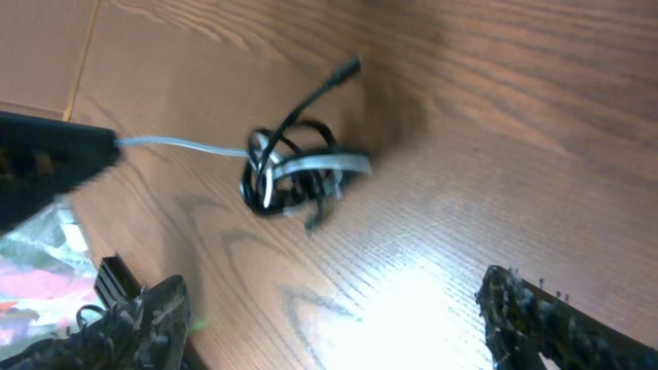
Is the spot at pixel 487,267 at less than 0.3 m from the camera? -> Yes
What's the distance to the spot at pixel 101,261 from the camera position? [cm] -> Looks like 55.2 cm.
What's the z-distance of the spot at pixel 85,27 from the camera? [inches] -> 27.6 in or so.
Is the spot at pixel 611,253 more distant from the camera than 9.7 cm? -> Yes
